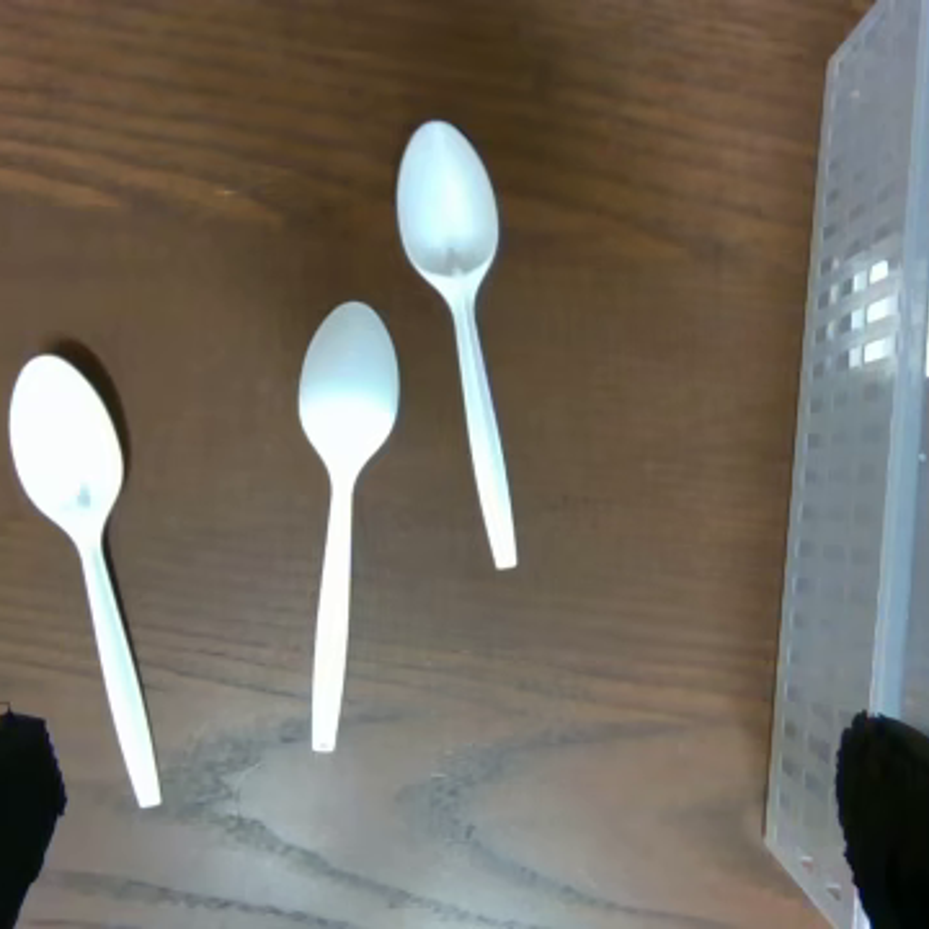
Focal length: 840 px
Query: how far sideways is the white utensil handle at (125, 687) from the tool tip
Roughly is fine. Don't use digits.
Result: One hundred fifteen millimetres to the left
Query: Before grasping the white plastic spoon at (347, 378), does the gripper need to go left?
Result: Yep
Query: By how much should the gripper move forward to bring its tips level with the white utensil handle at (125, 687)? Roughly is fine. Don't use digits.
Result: One hundred seventy-one millimetres
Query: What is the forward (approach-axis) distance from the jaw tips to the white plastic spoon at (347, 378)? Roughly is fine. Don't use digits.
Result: Two hundred twenty-seven millimetres
